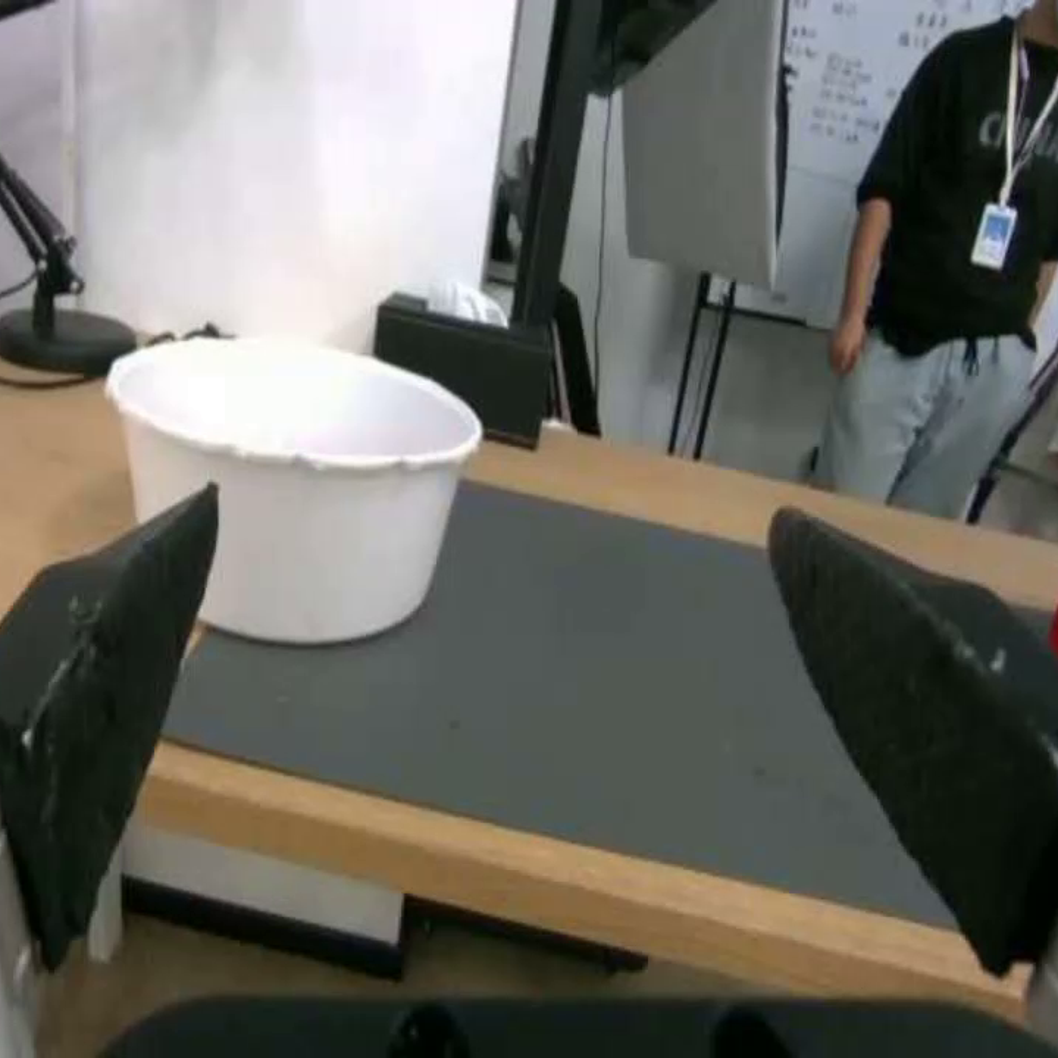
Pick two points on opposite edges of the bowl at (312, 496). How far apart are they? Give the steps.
True span ≈ 18.1 cm
Opposite edges: (128, 461), (447, 522)
Span in the image = sqrt((447 - 128)^2 + (522 - 461)^2) = 325 px
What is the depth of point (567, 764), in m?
0.362
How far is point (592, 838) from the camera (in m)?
0.324
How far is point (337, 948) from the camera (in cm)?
119.9
